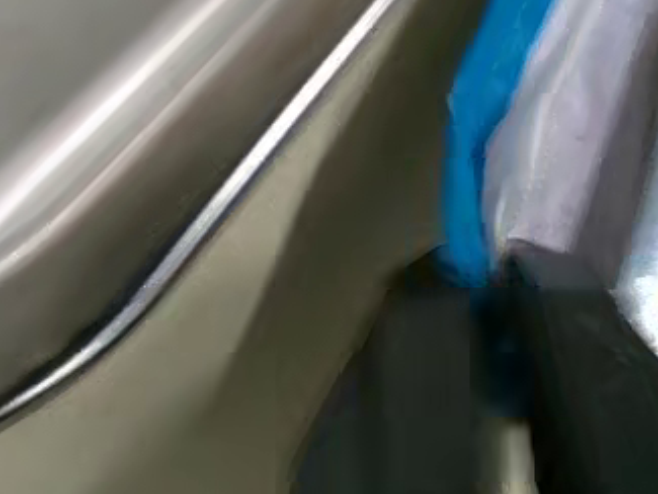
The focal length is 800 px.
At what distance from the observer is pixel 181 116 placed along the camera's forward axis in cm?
10.8

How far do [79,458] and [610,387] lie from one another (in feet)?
0.184

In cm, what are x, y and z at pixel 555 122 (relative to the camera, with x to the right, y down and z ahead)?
(3.3, -1.8, 11.2)

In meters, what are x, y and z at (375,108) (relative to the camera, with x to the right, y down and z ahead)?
(0.007, -0.020, 0.115)

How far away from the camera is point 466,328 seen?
0.076 meters

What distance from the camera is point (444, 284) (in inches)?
3.27

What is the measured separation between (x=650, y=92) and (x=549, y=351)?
0.068 meters

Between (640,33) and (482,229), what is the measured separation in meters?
0.058

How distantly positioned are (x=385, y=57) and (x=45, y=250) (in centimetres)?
5.5

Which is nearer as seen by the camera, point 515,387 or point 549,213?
point 515,387

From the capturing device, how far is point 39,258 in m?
0.094

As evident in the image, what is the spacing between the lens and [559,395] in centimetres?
6.7

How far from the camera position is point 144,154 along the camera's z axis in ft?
0.338

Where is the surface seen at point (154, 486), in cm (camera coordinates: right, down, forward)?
(-1.9, 2.6, 9.0)

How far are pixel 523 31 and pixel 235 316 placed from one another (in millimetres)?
56

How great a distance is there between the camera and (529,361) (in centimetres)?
7.3

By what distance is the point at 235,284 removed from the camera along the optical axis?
100 mm

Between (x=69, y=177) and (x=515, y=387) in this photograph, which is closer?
(x=515, y=387)

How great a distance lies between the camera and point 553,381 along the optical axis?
0.068m

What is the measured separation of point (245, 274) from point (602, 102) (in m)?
0.060
